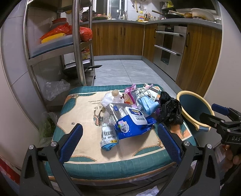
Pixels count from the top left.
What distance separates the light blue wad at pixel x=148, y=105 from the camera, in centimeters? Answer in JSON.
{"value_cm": 30.4}

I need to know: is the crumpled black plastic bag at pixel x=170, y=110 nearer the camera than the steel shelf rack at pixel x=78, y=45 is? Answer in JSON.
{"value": true}

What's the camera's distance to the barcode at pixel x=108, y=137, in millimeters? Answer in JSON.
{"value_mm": 223}

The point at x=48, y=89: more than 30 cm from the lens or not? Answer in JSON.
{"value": true}

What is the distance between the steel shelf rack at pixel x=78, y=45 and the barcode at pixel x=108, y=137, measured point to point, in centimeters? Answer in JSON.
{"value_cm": 40.2}

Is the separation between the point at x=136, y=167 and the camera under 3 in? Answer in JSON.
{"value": false}

